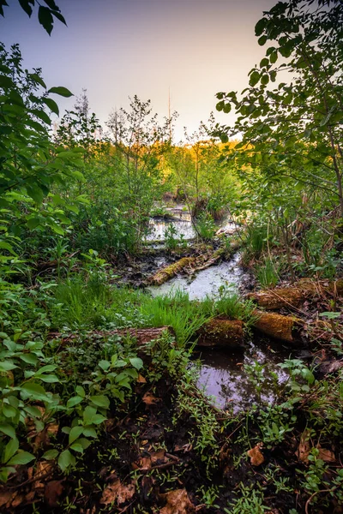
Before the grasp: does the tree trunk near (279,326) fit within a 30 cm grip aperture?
yes

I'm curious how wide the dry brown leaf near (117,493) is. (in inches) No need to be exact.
4 in

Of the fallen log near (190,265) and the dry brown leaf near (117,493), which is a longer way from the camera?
the fallen log

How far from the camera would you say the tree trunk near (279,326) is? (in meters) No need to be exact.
2.05 m

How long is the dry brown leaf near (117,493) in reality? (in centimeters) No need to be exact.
15 cm

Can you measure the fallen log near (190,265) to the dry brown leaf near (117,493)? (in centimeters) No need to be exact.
282 cm

